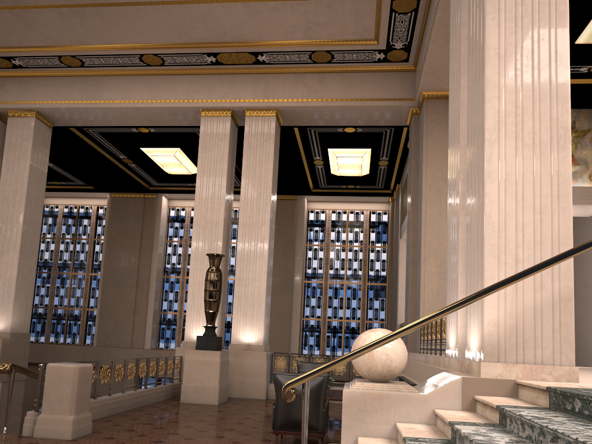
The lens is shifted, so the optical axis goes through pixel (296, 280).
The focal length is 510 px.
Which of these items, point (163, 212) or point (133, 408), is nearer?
point (133, 408)

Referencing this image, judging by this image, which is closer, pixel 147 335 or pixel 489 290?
pixel 489 290

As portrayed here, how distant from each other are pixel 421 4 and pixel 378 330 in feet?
23.5

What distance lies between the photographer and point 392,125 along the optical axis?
1198 cm

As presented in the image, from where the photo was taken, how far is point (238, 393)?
10432 mm

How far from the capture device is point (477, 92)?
4655 millimetres

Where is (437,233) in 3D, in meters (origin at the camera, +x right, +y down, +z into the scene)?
(2.78, -0.91, 9.96)

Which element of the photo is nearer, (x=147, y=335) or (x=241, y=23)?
(x=241, y=23)

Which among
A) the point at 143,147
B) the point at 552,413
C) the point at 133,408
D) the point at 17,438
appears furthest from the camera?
the point at 143,147

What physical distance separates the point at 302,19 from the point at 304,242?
369 inches

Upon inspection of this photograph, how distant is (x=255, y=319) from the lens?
35.7ft

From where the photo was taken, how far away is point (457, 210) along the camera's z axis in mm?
5398

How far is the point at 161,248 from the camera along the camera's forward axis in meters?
18.7

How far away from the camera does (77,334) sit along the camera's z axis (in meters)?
19.0

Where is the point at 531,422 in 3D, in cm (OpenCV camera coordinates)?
(126, 76, 272)

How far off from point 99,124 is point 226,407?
8.12m

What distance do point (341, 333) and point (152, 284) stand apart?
23.0ft

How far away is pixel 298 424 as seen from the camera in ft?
18.7

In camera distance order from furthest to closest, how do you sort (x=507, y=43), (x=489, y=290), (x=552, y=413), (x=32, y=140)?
(x=32, y=140) > (x=507, y=43) > (x=489, y=290) > (x=552, y=413)

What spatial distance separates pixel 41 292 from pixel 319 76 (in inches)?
551

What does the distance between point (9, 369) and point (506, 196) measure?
17.8 ft

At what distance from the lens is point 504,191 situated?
426cm

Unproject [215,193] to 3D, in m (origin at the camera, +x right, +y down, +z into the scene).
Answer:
(-1.80, -1.94, 11.35)
